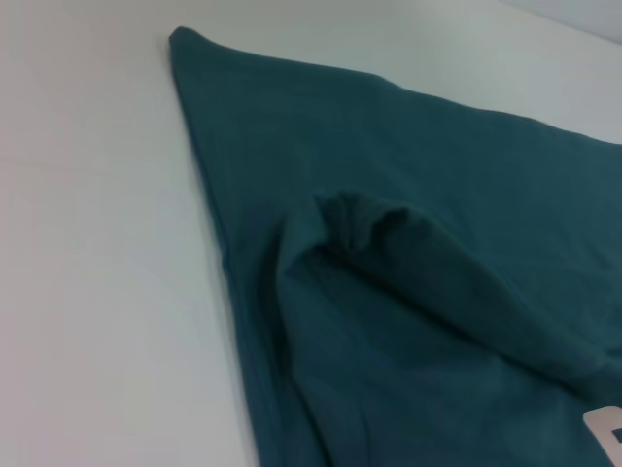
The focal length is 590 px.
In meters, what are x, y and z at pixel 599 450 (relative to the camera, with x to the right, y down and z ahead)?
(0.140, 0.102, 0.285)

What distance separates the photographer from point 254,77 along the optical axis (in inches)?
16.86

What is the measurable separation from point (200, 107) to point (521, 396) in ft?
0.811

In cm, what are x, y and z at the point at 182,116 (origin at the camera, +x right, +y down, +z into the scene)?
(-7.5, -7.4, 36.2)

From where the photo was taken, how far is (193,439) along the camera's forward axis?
21.5 centimetres

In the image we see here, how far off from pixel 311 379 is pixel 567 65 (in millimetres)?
668

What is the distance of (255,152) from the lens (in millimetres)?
360

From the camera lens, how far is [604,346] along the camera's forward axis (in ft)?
1.136

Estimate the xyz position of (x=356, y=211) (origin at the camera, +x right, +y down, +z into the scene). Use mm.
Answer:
(26, -13, 299)

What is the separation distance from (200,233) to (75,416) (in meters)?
0.111

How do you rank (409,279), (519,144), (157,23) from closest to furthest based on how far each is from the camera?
(409,279)
(157,23)
(519,144)

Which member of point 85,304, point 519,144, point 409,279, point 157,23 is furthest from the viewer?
point 519,144

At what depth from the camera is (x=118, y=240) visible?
0.270m

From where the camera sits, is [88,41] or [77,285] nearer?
[77,285]

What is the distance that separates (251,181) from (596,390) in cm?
21.6

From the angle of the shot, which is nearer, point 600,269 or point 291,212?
point 291,212

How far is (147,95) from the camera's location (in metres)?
0.364

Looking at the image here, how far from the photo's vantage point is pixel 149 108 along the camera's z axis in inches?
13.98

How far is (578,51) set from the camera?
0.834 meters

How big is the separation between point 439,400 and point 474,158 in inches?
10.00

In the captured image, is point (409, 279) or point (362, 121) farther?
point (362, 121)

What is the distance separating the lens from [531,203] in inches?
17.55

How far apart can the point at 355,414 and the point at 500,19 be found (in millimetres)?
703
